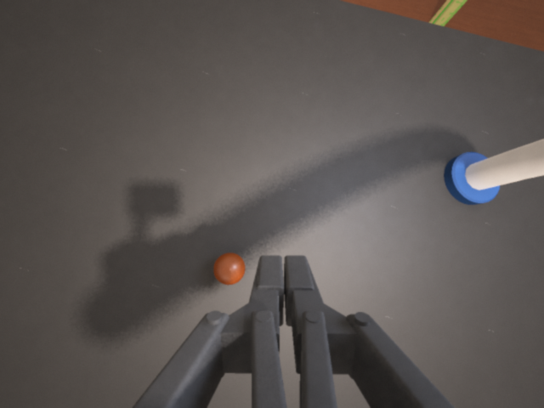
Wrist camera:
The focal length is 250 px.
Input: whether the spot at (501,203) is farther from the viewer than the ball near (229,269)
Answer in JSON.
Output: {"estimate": true}
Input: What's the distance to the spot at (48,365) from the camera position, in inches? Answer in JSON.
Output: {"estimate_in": 12.4}
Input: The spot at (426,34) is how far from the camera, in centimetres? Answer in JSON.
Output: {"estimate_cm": 49.0}
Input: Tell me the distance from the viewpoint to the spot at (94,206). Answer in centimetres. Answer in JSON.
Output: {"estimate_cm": 35.8}
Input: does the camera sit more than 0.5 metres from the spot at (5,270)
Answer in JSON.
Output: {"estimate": false}
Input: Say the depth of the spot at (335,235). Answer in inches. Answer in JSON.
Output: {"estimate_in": 15.5}
